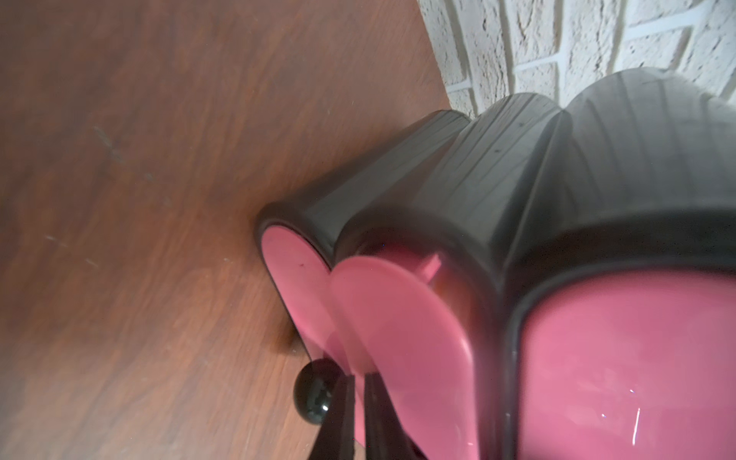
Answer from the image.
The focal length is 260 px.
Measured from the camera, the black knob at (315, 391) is 12.3 cm away.
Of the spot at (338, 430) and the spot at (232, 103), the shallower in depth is the spot at (338, 430).
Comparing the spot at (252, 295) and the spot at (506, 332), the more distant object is the spot at (252, 295).
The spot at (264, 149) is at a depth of 13.9 cm.
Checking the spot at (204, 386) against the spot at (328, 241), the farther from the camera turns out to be the spot at (204, 386).
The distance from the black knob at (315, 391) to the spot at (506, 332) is 9.5 cm.
